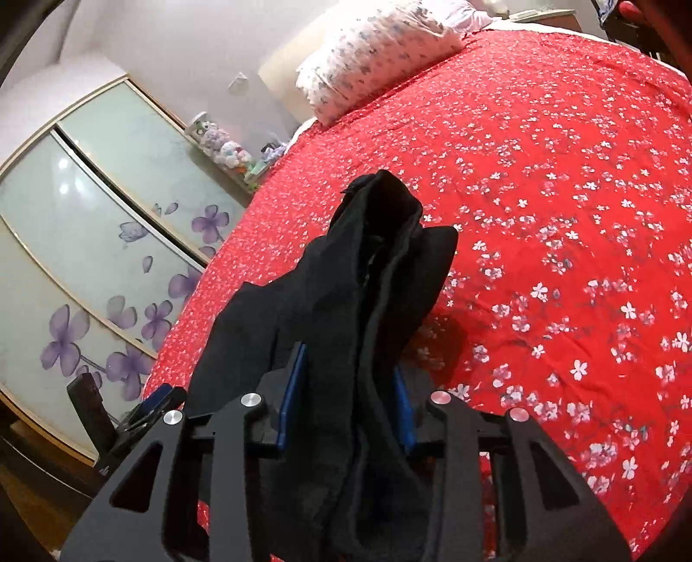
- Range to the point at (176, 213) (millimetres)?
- 1771 mm.
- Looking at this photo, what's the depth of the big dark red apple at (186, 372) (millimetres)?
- Not found.
